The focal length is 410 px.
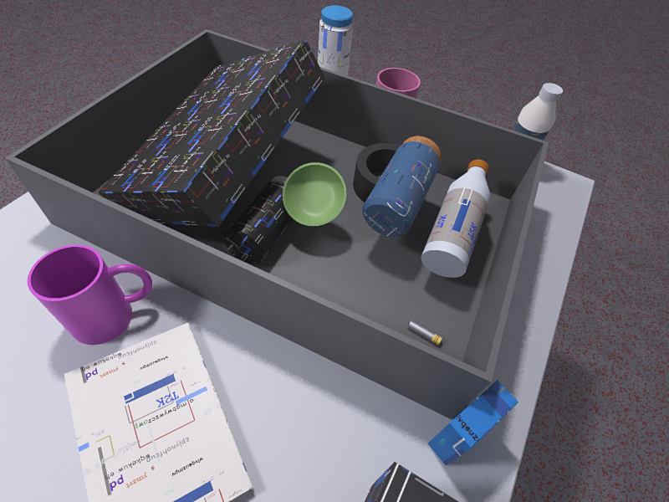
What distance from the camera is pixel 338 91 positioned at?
69.4cm

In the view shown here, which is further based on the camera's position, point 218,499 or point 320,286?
point 320,286

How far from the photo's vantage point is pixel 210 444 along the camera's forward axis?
42.3 centimetres

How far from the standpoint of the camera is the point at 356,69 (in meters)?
2.216

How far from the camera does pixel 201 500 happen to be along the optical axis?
1.290 feet

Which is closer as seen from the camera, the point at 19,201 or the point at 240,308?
the point at 240,308

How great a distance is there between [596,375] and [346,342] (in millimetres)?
1153

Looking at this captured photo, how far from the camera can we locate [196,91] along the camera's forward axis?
0.657 m

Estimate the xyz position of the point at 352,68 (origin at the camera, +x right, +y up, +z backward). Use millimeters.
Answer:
(96, 978, -2218)

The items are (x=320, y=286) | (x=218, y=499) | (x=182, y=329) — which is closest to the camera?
(x=218, y=499)

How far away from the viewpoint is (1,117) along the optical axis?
174.9cm

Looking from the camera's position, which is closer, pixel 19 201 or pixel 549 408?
pixel 19 201

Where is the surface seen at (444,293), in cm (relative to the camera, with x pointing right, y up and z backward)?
(15.2, -5.8, -57.2)

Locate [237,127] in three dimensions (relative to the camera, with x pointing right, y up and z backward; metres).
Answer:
(-0.117, 0.148, -0.496)

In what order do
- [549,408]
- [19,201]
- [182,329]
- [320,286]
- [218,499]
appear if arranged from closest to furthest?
[218,499], [182,329], [320,286], [19,201], [549,408]

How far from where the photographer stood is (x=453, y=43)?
248.6cm

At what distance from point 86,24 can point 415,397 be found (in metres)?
2.708

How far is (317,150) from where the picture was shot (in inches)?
28.95

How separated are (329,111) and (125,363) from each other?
1.673 feet

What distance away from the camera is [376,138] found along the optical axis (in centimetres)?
72.8

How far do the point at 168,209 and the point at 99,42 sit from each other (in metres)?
2.221

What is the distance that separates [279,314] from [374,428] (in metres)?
0.165

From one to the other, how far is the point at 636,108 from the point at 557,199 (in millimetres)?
2041
